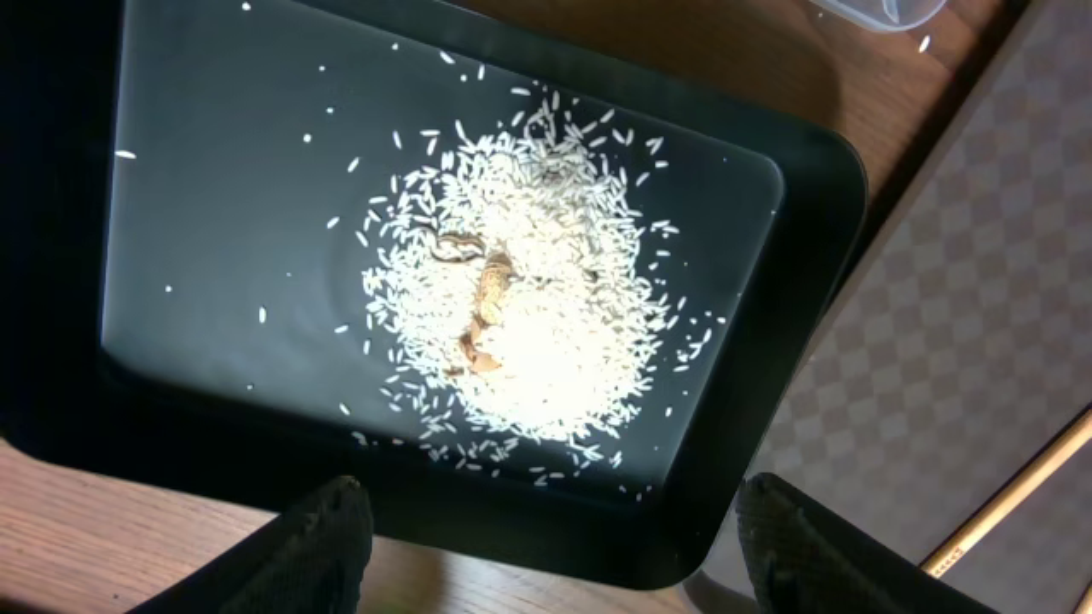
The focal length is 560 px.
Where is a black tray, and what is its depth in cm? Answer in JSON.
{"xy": [149, 417], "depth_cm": 22.9}
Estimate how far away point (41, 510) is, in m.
0.250
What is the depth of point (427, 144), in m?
0.205
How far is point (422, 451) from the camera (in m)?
0.244
